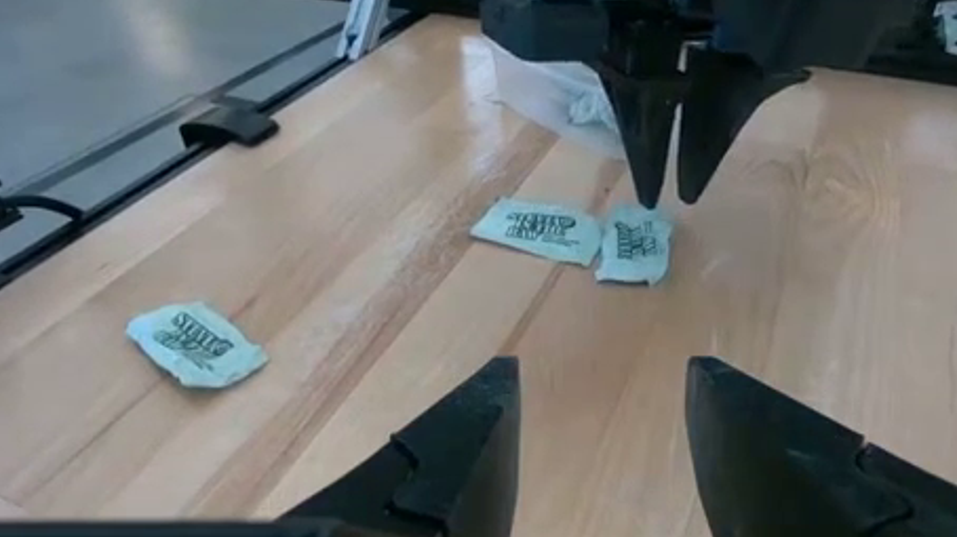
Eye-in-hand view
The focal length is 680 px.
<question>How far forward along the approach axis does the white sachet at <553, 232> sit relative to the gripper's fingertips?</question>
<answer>Roughly 21.9 centimetres.</answer>
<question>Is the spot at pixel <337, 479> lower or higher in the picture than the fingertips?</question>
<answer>Lower.</answer>
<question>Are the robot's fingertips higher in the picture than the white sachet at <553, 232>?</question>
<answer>No.</answer>
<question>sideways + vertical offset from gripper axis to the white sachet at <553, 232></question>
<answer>Left by 0.2 centimetres and down by 4.4 centimetres.</answer>
